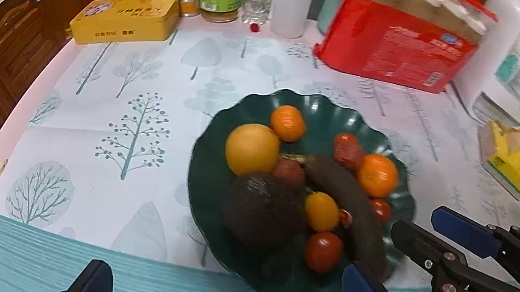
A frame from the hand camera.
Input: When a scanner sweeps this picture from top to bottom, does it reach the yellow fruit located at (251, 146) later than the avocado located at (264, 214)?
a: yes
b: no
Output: b: no
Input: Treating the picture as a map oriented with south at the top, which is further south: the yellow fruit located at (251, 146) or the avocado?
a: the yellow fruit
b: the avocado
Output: a: the yellow fruit
